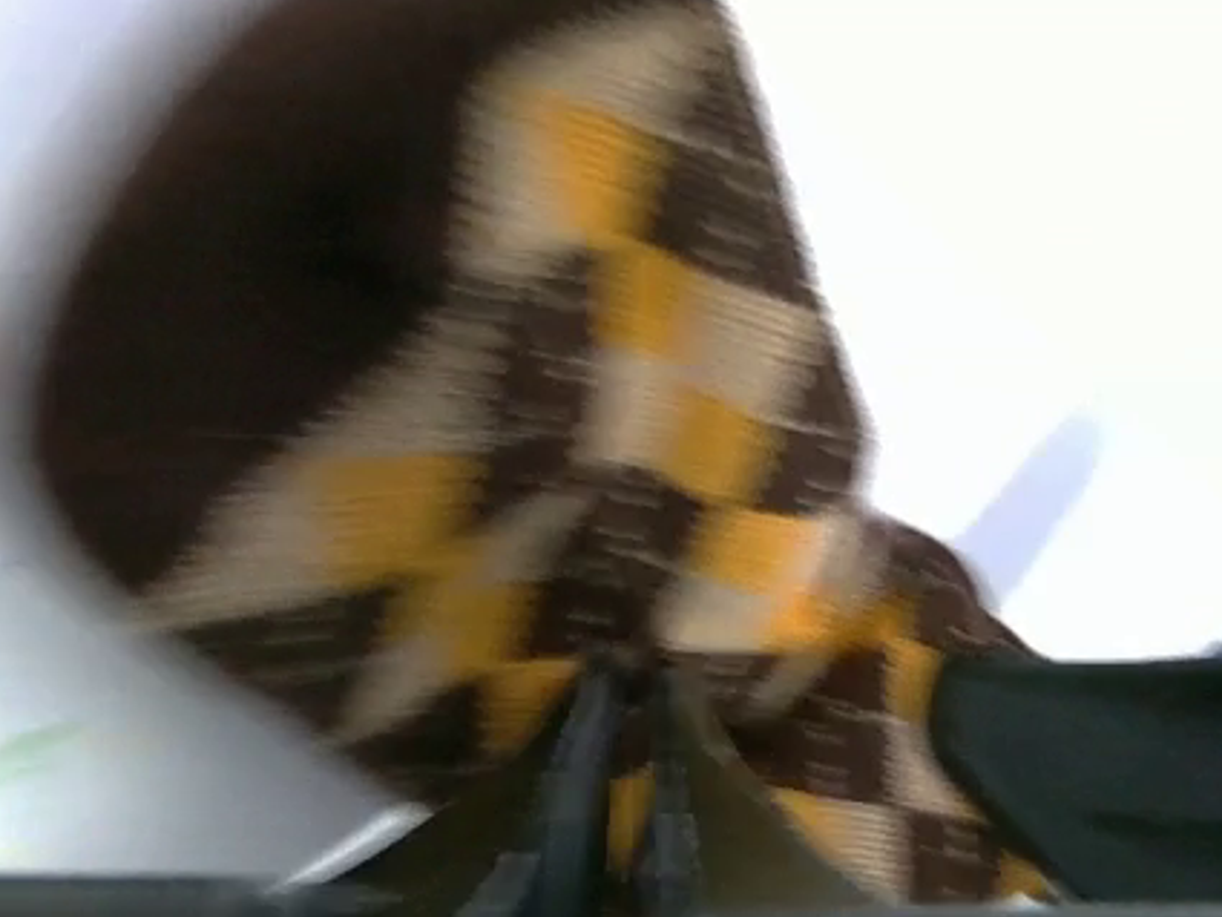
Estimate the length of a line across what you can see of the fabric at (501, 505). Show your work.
Physical size: about 8.3 cm
Edge pixels: (194, 648), (839, 350)
Apparent size = sqrt((839 - 194)^2 + (648 - 350)^2) = 711 px
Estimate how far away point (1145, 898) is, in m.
0.152
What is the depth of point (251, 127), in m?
0.099
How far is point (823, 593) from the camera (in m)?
0.160
